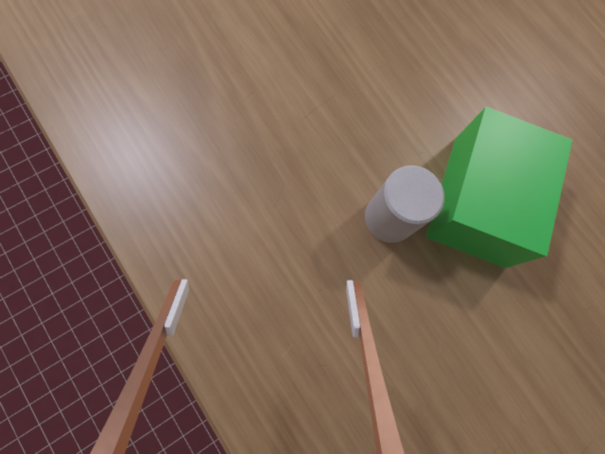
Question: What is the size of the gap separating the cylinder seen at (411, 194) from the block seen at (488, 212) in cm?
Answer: 0.7

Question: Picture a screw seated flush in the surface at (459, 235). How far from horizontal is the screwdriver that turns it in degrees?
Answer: 0

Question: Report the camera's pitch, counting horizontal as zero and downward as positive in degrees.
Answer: 75

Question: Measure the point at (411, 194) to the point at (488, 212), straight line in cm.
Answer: 3.8

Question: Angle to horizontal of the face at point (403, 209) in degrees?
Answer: 1

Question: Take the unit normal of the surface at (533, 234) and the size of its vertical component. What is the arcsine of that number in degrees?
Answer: 90

